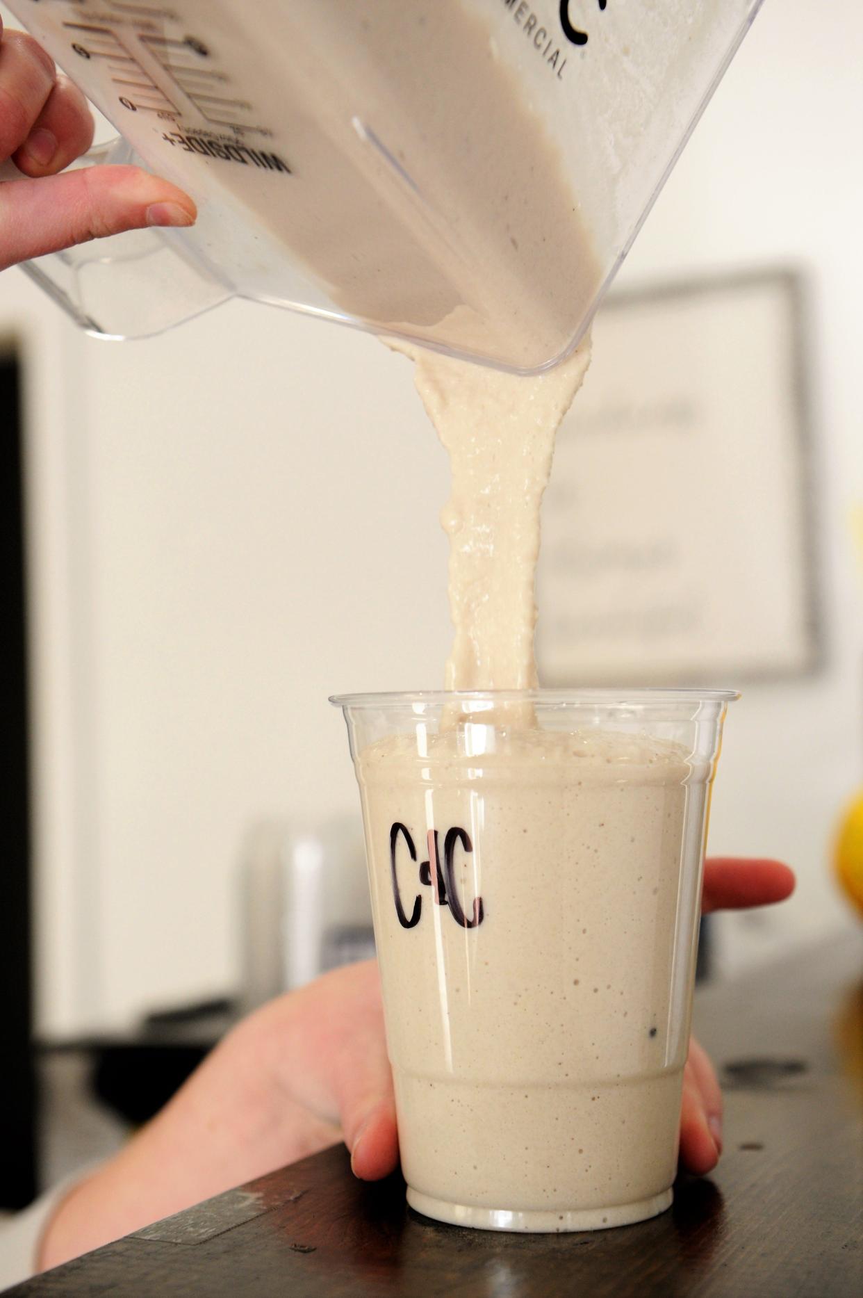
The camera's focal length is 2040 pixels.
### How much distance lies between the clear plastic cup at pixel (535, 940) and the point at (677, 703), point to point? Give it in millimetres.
about 72 mm

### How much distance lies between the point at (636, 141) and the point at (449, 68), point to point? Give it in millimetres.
about 75 mm

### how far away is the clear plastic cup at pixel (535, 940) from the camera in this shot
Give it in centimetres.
about 51.8 cm

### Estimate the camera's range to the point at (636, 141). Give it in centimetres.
about 53.8 cm

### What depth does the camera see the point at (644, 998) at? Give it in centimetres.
about 52.7 cm

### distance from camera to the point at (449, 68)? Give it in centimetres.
about 48.1 cm

